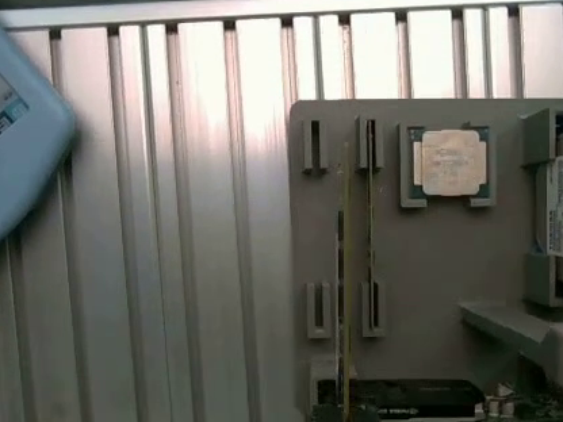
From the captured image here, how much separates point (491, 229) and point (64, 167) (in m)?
0.300

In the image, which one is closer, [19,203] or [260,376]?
[19,203]

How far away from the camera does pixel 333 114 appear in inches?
14.56

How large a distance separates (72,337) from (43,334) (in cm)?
2.0

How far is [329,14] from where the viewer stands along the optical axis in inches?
15.10

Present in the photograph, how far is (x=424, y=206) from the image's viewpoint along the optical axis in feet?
1.158

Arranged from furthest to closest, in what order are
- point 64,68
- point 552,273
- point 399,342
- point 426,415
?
point 64,68
point 399,342
point 552,273
point 426,415

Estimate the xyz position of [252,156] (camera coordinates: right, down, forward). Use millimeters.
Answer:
(-20, -37, 376)

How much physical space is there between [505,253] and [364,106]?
0.463ft

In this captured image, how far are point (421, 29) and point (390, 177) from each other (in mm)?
108

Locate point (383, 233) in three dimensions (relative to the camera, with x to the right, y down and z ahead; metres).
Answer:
(0.071, 0.016, 0.364)

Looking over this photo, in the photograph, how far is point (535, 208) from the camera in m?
0.361

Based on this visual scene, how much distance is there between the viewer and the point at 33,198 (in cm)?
34.8

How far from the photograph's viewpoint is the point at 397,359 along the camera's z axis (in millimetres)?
358

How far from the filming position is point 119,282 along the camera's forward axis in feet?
1.229

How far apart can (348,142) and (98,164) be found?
173 millimetres

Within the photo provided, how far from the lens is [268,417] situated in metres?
0.367

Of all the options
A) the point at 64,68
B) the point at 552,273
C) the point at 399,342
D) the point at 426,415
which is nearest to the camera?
the point at 426,415

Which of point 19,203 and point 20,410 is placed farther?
point 20,410

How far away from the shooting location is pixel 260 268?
1.219 ft

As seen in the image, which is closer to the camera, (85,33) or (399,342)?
(399,342)

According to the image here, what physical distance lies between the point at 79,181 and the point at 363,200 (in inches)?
7.74

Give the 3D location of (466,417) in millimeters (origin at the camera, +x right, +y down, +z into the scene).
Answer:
(104, 116, 286)
